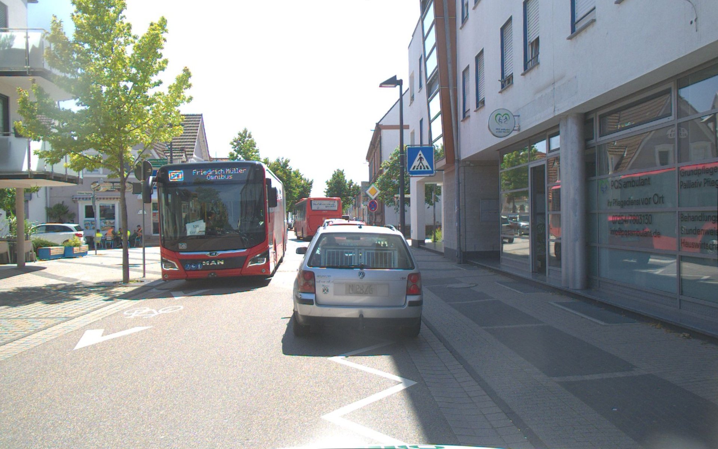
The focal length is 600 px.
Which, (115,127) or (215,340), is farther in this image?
(115,127)

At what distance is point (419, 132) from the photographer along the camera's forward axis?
28.9m

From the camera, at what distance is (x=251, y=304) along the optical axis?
11213mm

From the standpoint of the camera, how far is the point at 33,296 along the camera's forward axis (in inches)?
537

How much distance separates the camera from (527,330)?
325 inches

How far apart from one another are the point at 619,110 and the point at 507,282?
4868 mm

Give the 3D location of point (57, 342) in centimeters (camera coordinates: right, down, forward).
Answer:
(-414, 156, 814)

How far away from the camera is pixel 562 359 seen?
259 inches

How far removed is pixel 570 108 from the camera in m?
10.5

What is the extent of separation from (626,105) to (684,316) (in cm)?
343

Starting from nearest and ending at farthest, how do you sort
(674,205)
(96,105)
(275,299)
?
(674,205) → (275,299) → (96,105)

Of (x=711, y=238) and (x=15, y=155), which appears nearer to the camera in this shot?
(x=711, y=238)

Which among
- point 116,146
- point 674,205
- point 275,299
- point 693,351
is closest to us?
point 693,351

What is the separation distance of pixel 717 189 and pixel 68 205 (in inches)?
1496

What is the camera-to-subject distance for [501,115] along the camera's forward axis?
43.4 ft

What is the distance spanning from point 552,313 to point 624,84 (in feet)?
11.1

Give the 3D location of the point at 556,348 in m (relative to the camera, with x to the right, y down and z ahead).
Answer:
(2.25, 1.42, 7.08)

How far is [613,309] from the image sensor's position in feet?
30.7

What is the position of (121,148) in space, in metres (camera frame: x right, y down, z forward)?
(-6.42, -1.82, 15.95)

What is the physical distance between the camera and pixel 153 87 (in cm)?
1580

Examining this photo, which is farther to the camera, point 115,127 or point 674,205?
point 115,127

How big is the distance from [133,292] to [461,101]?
11.3 metres

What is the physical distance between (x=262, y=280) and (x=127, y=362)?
29.3ft
